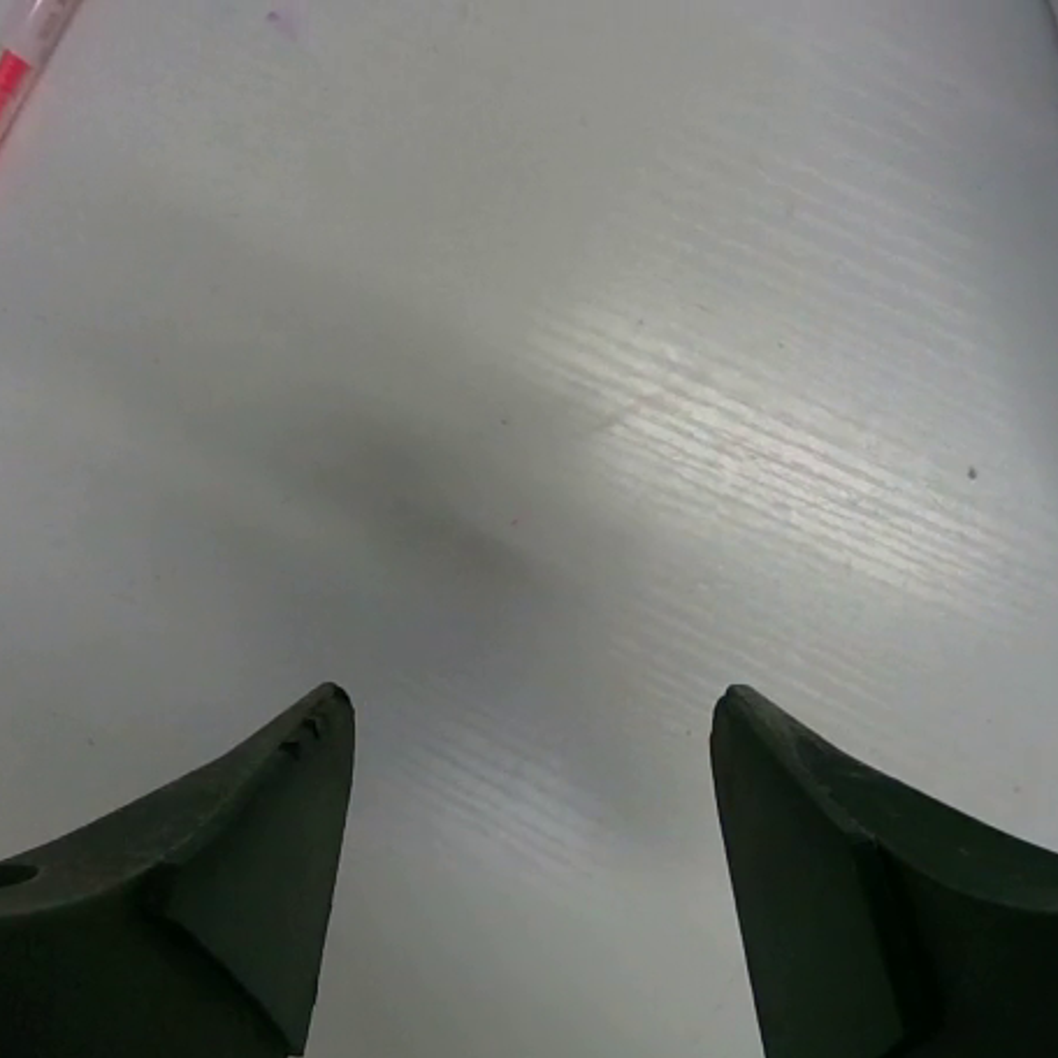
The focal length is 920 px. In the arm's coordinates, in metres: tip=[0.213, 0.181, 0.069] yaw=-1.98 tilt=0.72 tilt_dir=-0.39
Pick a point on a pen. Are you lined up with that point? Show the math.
Pen: at (29, 40)
Where the gripper would land if lowered vertically: (539, 612)
Offset right in the image ≈ -0.119 m
Offset up in the image ≈ 0.138 m
Image right, in the arm's axes = (cos(yaw), sin(yaw)) = (cos(-1.98), sin(-1.98)) = (-0.398, -0.917)
Image up, in the arm's axes = (-sin(yaw), cos(yaw)) = (0.917, -0.398)
Move = offset right × image right + offset up × image up = -0.119 × (-0.398, -0.917) + 0.138 × (0.917, -0.398) = (0.174, 0.054) m
Target = tip + move = (0.213, 0.181) + (0.174, 0.054) = (0.387, 0.235) m
Length of the move = √(0.174² + 0.054²) = 0.182 m
Lined up (within 0.02 m)? 0.182 ≥ 0.02, so no
